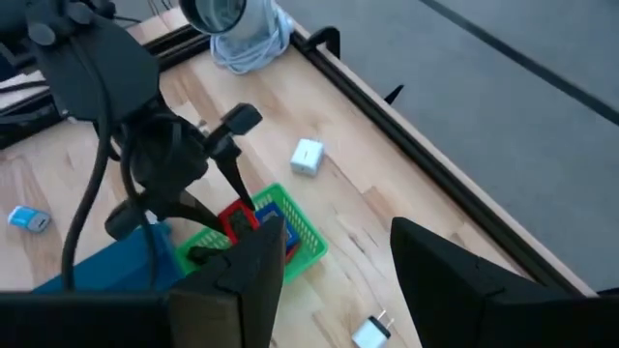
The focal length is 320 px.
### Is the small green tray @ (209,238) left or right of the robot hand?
Left.

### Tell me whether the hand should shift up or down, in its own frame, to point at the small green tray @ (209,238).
Down.

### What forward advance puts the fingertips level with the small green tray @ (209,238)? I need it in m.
Approx. 0.245 m.

